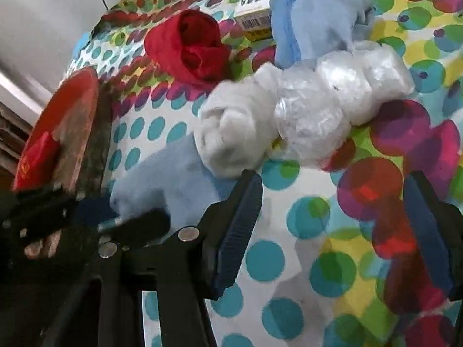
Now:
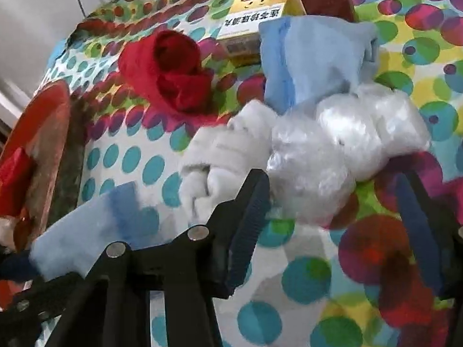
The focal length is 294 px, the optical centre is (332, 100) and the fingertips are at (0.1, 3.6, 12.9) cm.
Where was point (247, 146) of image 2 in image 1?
[256, 94]
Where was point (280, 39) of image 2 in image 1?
[287, 10]
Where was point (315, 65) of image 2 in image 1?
[316, 29]
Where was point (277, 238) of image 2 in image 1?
[283, 180]
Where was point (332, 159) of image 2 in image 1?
[329, 102]
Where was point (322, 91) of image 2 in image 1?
[322, 50]
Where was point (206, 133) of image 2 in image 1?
[222, 86]
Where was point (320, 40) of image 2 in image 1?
[320, 8]
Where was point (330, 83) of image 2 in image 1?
[329, 43]
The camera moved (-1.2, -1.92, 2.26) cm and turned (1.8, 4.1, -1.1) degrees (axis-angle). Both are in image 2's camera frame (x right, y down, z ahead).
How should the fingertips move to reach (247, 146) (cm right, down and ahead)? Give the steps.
Same point in image 1: (256, 94)
Lens distortion: small
With the camera's turn undone = (256, 94) rotated by (-1.8, -4.1, 1.1) degrees = (233, 102)
Disparity in y = 102 − 146 = -44 px
Pixels from centre = 102 − 100 = 2 px
Depth = (focal length × move down − pixels from centre × move ahead) ÷ disparity = (294 × (-1.92) − 2 × 2.26) ÷ (-44) = (-564.48 − 4.52) ÷ (-44) = -569 ÷ (-44) = 12.9 cm
Right of the camera ≈ -3.9 cm
Down from the camera ≈ 2.1 cm
From the fingertips = (right, down, depth) − fingertips = (-3.9, 2.1, 12.9) − (0.1, 3.6, 12.9) = (-4.0, -1.5, 0.0) cm
Between the fingers? maybe
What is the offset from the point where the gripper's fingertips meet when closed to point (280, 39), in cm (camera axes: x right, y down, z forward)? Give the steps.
Same point in image 1: (287, 10)
Lens distortion: too large to triangulate
Depth by eye ≈ 16.2 cm
Right of the camera = (x − centre x) × depth ÷ focal length = (280 − 332) × 16.2 ÷ 294 = -2.9 cm
Down from the camera = (y − centre y) × depth ÷ focal length = (39 − 100) × 16.2 ÷ 294 = -3.4 cm
From the fingertips = (right, down, depth) − fingertips = (-2.9, -3.4, 16.2) − (0.1, 3.6, 12.9) = (-3.0, -7.0, 3.3) cm
Between the fingers? no
